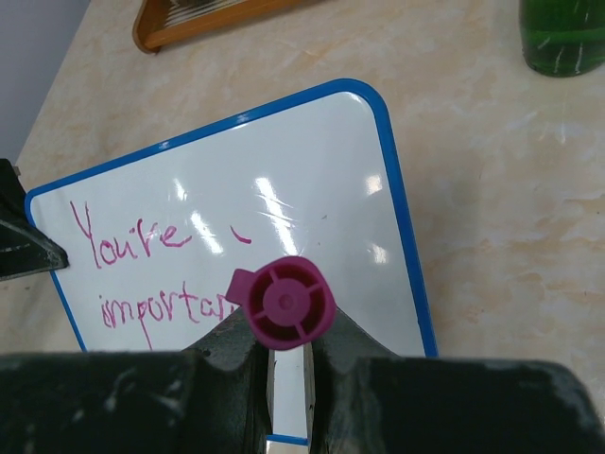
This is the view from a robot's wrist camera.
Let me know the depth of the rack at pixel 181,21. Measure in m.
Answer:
About 0.525 metres.
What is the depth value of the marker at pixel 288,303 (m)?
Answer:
About 0.075 metres.
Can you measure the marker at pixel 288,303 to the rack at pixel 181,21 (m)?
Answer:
About 0.574 metres.
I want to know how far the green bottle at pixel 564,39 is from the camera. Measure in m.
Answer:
About 0.240 metres.
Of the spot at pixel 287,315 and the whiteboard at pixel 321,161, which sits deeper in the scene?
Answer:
The whiteboard at pixel 321,161.
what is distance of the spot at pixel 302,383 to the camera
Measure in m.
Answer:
About 0.232 metres.
